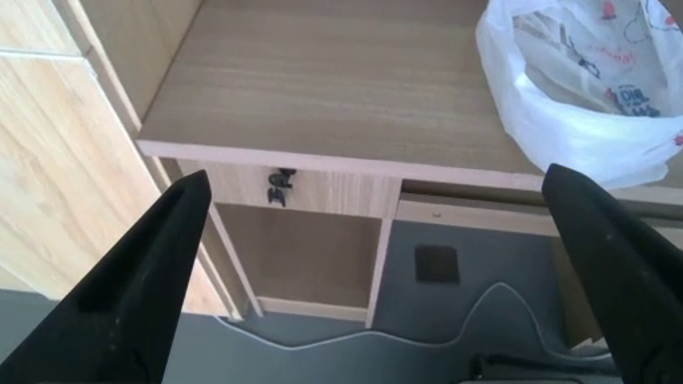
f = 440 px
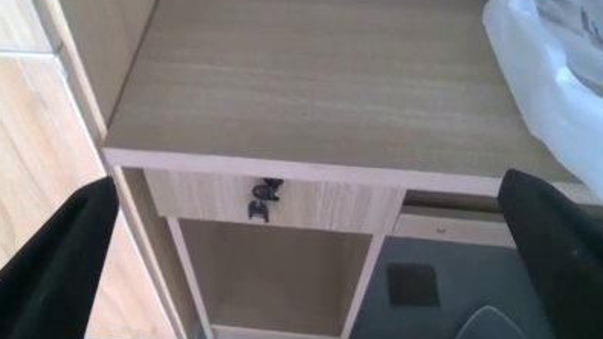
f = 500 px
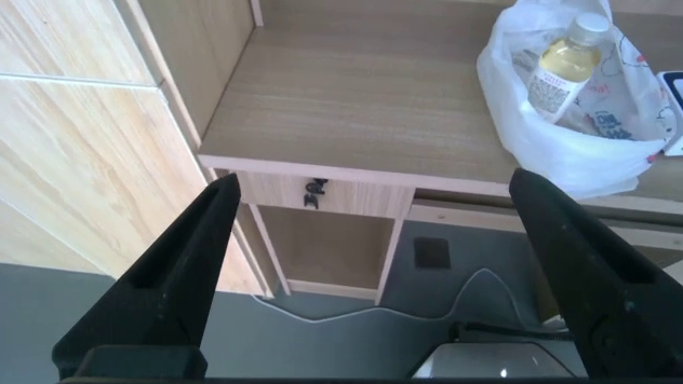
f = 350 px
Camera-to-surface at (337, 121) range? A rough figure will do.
0.52 m.
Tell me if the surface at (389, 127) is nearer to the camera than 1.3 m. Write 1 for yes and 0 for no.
1
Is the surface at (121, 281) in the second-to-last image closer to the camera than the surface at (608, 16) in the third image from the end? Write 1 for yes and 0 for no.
0
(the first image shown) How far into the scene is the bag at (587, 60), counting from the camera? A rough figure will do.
0.57 m.
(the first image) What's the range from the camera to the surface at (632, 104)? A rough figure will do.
0.52 m.
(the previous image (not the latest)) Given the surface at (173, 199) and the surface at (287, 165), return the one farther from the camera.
The surface at (173, 199).
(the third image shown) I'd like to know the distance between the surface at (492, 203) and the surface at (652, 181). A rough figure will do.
0.20 m.
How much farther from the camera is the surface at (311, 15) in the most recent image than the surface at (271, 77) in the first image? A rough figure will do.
0.13 m.
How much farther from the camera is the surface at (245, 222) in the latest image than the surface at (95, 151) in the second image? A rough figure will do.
0.19 m.
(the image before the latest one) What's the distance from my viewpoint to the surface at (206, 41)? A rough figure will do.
0.58 m.
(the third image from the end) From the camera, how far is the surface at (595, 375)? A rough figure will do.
0.99 m.
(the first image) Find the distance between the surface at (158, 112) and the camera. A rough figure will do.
0.51 m.
